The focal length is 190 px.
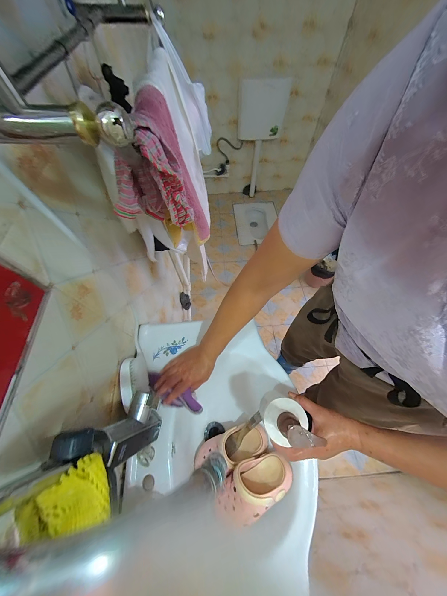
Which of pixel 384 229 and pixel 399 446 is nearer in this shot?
pixel 384 229

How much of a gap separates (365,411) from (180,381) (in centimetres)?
51.9

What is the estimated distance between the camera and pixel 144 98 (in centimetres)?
26.5

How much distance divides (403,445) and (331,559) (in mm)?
518

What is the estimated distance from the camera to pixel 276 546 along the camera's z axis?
36.9 centimetres

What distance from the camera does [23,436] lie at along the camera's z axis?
0.228m

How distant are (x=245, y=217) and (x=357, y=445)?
1.933m

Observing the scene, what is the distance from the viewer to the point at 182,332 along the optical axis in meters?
0.557

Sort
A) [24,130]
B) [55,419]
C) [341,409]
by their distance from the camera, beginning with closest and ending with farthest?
[24,130]
[55,419]
[341,409]

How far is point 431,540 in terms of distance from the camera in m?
0.558

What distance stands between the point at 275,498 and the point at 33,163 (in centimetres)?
71.6

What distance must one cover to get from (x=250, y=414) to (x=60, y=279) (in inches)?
21.83

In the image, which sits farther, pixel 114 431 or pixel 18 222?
pixel 114 431

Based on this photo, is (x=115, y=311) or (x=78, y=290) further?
(x=115, y=311)

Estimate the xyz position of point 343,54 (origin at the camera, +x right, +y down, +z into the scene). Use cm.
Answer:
(76.0, -154.5, 123.2)

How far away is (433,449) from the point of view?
0.277m

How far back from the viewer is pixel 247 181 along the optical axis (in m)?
2.008

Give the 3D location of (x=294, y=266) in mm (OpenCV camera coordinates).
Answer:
(121, -54, 334)

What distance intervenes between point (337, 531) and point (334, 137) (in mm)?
1006

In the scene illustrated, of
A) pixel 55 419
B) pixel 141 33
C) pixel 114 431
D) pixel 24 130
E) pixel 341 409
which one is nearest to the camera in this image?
pixel 24 130

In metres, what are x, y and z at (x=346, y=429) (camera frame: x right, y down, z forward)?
(0.206, 0.221, 0.327)

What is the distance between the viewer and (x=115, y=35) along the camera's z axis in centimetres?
43.4

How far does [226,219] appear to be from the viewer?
192.4 centimetres
